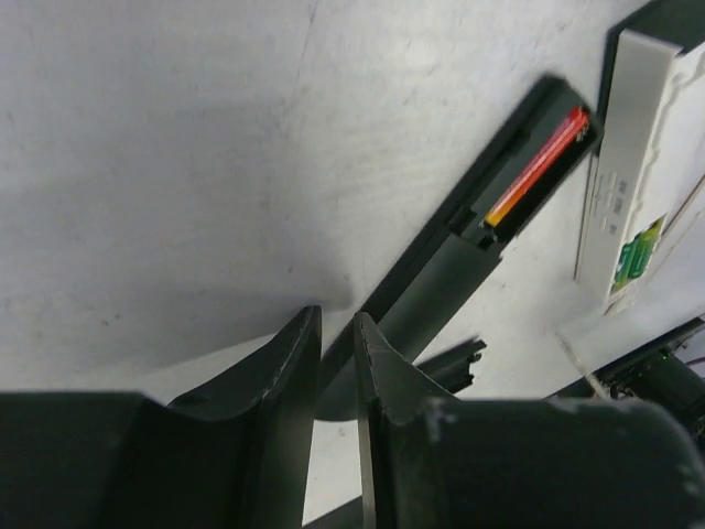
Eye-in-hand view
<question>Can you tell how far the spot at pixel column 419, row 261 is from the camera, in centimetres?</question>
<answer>From where the picture was taken, the spot at pixel column 419, row 261 is about 14.7 centimetres away.</answer>
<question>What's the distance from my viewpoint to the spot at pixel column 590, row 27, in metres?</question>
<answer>Looking through the camera, the spot at pixel column 590, row 27 is about 0.126 metres away.</answer>
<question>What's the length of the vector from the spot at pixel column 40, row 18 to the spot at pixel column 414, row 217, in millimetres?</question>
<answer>The 3D distance between the spot at pixel column 40, row 18 and the spot at pixel column 414, row 217 comes to 106 millimetres.</answer>
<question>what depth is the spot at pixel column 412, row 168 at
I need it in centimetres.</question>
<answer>The camera is separated from the spot at pixel column 412, row 168 by 12.9 centimetres.</answer>
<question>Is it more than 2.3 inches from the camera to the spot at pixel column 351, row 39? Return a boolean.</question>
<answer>true</answer>
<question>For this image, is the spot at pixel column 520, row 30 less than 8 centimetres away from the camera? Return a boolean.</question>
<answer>false</answer>
